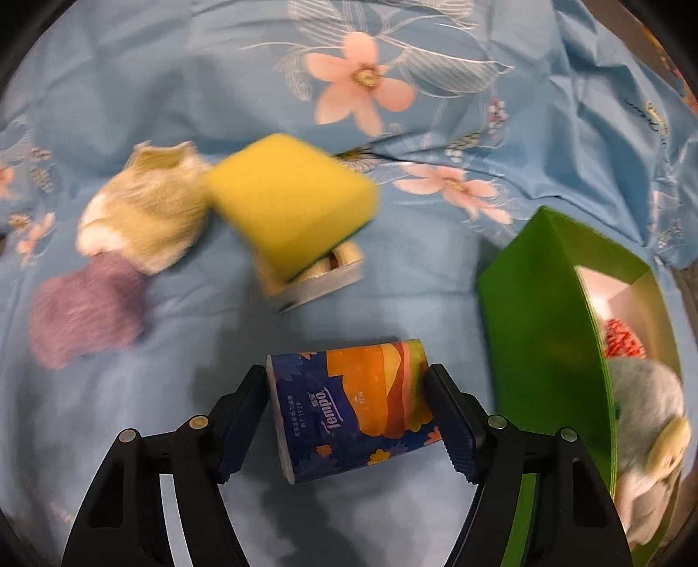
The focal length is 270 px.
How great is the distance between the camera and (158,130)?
0.174 meters

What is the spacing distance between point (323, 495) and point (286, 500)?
1.8 centimetres

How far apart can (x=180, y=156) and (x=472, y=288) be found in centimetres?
22.9

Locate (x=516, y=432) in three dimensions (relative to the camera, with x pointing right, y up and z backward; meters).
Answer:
(0.053, -0.042, -0.064)

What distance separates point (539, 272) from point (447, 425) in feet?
0.260

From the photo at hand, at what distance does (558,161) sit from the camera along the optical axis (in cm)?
22.7

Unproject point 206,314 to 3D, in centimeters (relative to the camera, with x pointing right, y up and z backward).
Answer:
(-8.3, -1.0, -14.5)

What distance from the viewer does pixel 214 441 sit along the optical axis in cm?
6.6

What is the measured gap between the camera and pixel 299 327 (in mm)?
144

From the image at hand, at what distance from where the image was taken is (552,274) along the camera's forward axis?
9.1 centimetres

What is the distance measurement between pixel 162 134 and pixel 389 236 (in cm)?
24.0

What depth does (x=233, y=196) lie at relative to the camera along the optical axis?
0.122 meters

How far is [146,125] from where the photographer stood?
166 mm

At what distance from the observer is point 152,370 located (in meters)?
0.124

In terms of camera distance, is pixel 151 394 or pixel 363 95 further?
pixel 363 95

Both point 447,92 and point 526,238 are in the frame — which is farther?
point 447,92

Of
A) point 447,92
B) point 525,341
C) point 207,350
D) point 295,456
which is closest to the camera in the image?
point 295,456

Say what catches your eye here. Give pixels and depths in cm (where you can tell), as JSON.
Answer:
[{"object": "purple bath pouf", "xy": [87, 305]}, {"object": "red-and-white ball", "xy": [622, 345]}, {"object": "blue-and-orange Tempo tissue pack", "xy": [354, 410], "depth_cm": 9.8}, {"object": "small carton", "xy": [323, 279], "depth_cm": 13.8}, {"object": "beige towel", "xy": [148, 218], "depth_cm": 11.0}, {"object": "grey plush toy", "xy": [646, 419]}]
